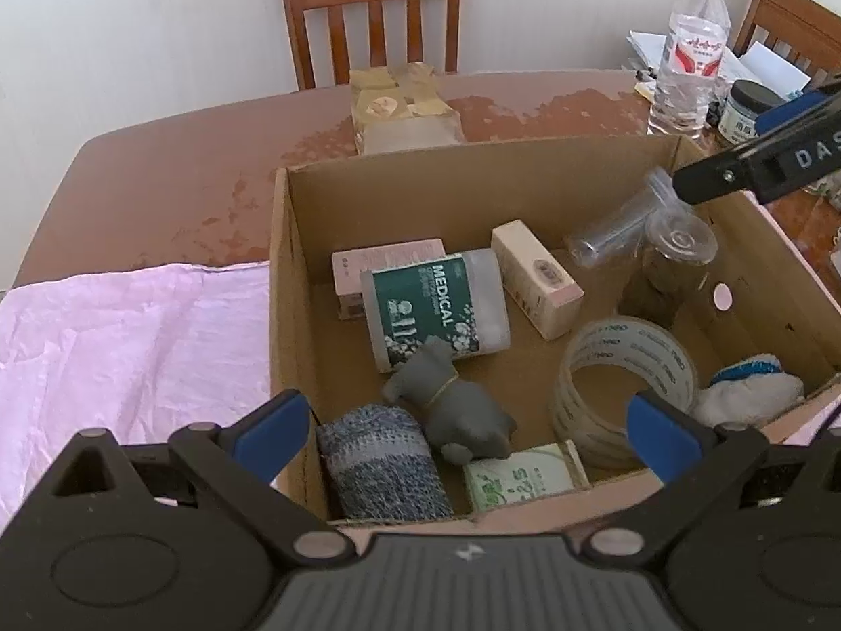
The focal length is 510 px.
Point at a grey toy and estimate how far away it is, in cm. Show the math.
Position in the image: (465, 421)
Endpoints: (406, 361), (502, 458)
Apparent size = √((502 - 406)² + (458 - 361)²) = 136 px
Actual size ≈ 7.0 cm
Distance from the camera = focal length × actual size / apparent size = 510 × 7.0 / 136 = 26.2 cm
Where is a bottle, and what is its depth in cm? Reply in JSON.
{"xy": [698, 32], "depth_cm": 41.2}
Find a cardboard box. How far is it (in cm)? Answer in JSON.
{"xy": [454, 194], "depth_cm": 32.9}
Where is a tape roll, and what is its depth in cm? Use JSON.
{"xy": [642, 348], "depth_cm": 29.8}
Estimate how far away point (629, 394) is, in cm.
30.5
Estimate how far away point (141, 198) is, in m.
0.422
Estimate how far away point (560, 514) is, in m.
0.167
